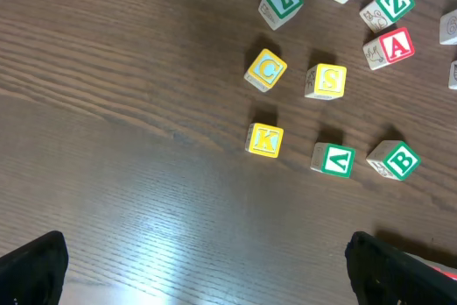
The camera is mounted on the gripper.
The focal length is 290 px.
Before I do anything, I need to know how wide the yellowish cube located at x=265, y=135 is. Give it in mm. 34 mm
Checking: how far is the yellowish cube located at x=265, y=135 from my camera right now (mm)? 285 mm
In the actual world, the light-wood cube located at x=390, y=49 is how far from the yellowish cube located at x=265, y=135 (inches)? 5.9 in
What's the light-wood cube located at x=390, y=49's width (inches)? 1.1 in
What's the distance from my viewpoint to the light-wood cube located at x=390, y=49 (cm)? 28.2 cm
